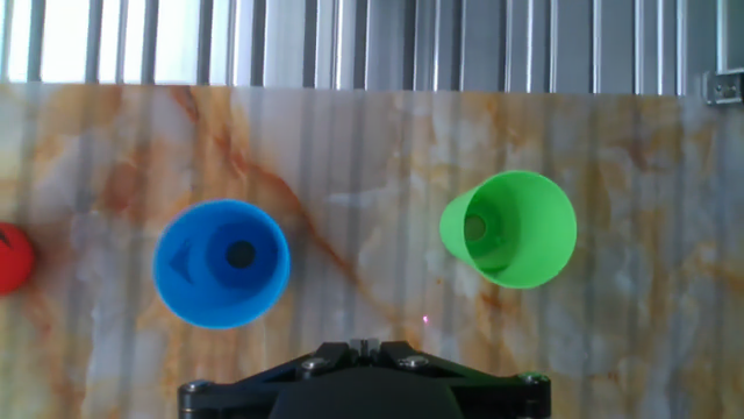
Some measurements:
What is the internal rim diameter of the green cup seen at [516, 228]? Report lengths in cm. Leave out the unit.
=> 7.0
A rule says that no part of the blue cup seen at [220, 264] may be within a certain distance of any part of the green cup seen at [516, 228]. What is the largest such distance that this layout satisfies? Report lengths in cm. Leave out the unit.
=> 10.9
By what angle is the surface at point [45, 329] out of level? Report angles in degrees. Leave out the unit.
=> 0
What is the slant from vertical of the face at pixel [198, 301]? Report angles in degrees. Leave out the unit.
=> 7
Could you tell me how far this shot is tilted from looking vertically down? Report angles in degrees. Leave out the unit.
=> 8
